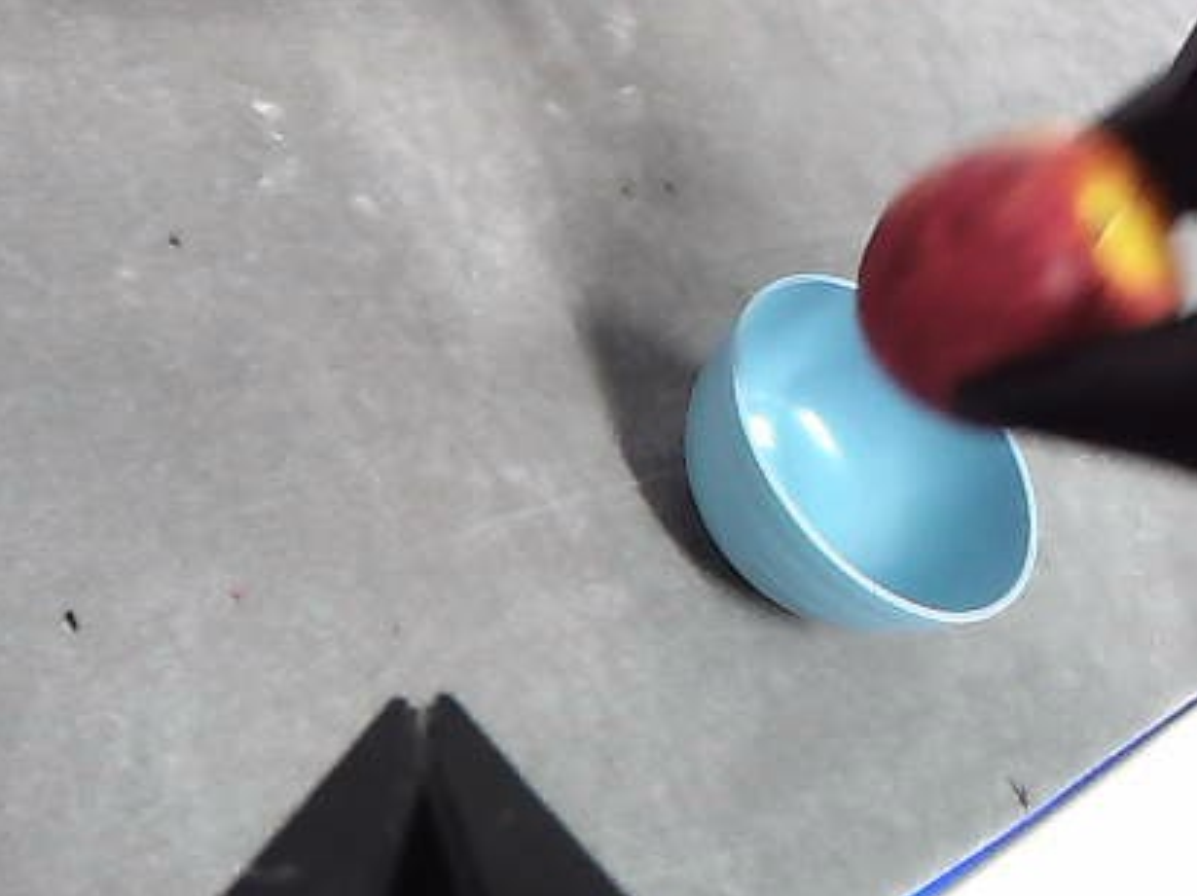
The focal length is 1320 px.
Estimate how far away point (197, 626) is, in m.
0.334
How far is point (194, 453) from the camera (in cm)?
35.8
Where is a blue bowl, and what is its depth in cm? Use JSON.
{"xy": [874, 512], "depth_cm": 46.2}
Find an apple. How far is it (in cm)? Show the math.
Position in the image: (1023, 249)
Edge pixels: (968, 156), (1049, 352)
Size in the image = √((1049 - 968)² + (352 - 156)²) = 212 px
Physical size ≈ 5.1 cm
Depth = focal length × physical size / size in the image = 1320 × 5.1 / 212 = 31.8 cm
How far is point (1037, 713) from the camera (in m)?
0.476
